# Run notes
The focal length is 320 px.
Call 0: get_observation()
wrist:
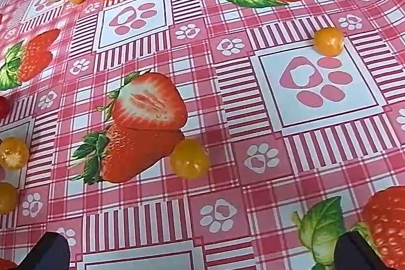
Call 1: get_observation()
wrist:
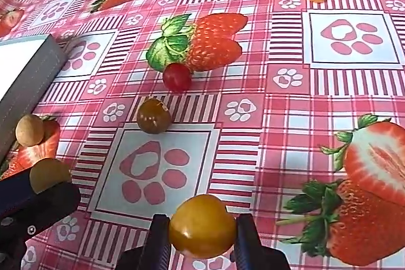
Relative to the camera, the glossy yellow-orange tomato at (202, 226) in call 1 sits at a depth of 4.2 inches.
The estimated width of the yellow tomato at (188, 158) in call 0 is 0.9 inches.
